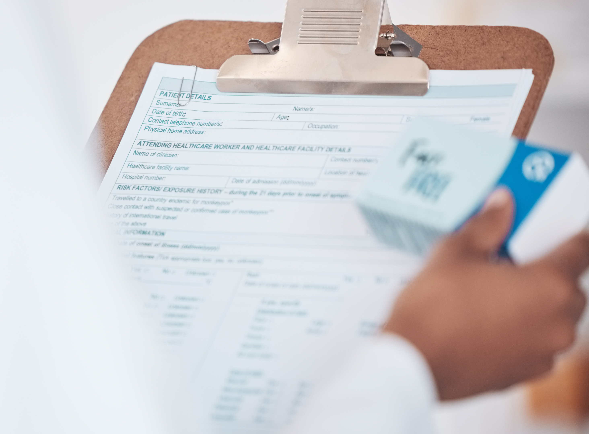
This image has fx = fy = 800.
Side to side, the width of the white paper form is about 7 inches.
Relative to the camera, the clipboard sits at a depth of 19 inches.
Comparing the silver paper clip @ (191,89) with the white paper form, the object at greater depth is the silver paper clip.
